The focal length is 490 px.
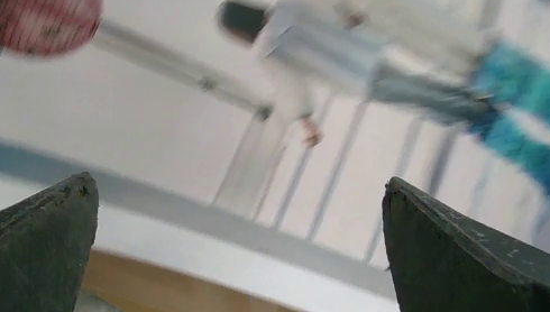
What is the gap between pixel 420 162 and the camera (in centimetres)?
31.3

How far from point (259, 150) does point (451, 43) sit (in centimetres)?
13.5

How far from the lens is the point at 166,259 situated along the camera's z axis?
0.288 metres

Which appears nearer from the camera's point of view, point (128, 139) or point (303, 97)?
point (128, 139)

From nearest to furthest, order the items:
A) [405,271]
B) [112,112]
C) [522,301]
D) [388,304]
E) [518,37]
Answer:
[522,301] → [405,271] → [112,112] → [518,37] → [388,304]

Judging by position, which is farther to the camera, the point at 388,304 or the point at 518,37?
the point at 388,304

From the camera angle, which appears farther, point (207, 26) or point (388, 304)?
point (388, 304)

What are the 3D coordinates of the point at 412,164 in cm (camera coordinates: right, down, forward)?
(8.8, 0.5, 31.3)

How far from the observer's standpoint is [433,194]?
32.0 centimetres

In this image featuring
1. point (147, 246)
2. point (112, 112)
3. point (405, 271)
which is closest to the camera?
point (405, 271)

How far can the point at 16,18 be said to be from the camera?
21.9cm

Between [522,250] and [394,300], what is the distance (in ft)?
0.855

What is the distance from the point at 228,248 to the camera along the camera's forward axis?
299 mm

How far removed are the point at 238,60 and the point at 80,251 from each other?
0.158 m

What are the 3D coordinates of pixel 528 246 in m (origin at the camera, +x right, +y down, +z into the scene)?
(0.049, 0.017, 0.095)

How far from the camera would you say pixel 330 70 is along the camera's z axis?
285 millimetres

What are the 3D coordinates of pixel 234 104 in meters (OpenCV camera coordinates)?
(-0.023, -0.029, 0.273)

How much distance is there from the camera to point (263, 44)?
267mm

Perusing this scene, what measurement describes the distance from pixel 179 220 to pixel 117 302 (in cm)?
14.3

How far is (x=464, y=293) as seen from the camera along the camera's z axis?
93 millimetres

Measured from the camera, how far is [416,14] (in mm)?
287

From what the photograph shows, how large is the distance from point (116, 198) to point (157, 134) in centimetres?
4.2
